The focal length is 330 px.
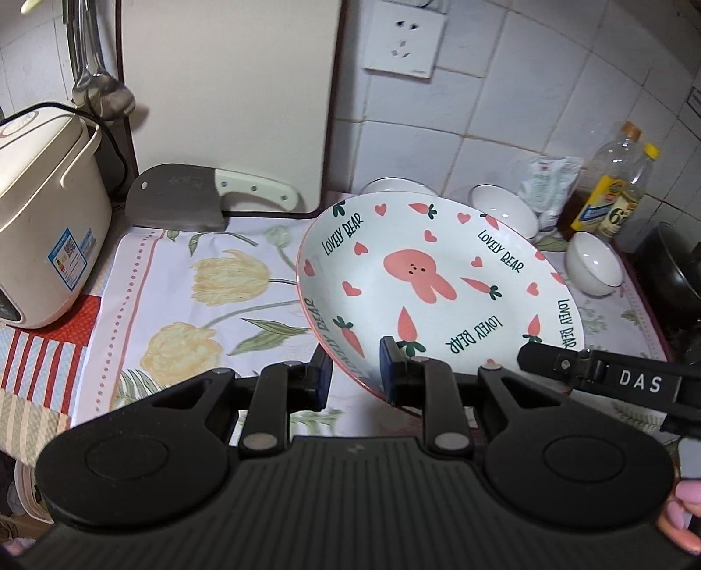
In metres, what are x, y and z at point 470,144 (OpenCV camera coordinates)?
(0.173, -0.187, 0.437)

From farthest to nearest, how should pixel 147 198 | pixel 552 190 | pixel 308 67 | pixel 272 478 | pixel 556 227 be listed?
1. pixel 556 227
2. pixel 552 190
3. pixel 147 198
4. pixel 308 67
5. pixel 272 478

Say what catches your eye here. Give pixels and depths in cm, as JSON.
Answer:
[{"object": "cleaver", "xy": [175, 202], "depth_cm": 37.8}, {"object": "tablecloth", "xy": [175, 280], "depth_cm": 35.2}]

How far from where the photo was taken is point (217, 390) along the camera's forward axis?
0.081 meters

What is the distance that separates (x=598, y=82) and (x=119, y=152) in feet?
2.319

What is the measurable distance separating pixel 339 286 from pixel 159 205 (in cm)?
32.5

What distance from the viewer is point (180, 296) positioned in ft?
1.127

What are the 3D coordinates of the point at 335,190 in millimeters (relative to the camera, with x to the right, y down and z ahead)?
(-27, -123, 491)

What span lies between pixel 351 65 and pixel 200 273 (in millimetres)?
311

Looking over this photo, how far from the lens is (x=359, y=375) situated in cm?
14.3

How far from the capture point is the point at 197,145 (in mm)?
353

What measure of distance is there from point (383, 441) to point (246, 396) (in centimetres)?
5.1

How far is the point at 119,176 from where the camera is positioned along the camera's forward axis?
38.0cm

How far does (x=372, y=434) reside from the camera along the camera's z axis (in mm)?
286

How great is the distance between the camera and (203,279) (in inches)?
14.25

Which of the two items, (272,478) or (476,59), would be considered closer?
(272,478)

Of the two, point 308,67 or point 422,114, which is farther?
point 422,114

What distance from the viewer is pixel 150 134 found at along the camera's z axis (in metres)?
0.331
